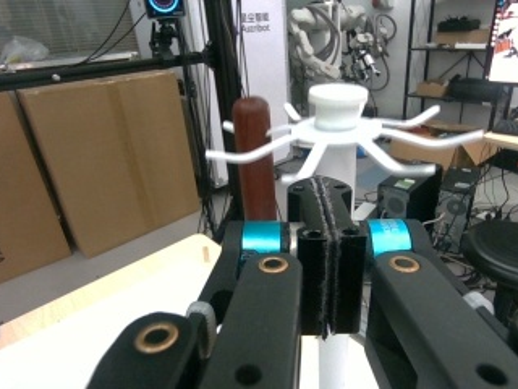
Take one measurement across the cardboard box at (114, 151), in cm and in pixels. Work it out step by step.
Real span ≈ 74.0 cm
Edge pixels: (50, 176), (183, 125)
Span in the image = √((183 − 50)² + (176 − 125)²) = 142 px
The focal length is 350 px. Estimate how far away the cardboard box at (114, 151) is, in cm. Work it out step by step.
Depth = focal length × real span ÷ span in the image = 350 × 74.0 ÷ 142 = 182.4 cm
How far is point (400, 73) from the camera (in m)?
3.232
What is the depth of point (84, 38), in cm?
214.9
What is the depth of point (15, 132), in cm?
162.2
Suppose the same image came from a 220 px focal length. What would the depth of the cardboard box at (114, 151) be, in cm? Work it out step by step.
Depth = focal length × real span ÷ span in the image = 220 × 74.0 ÷ 142 = 114.6 cm
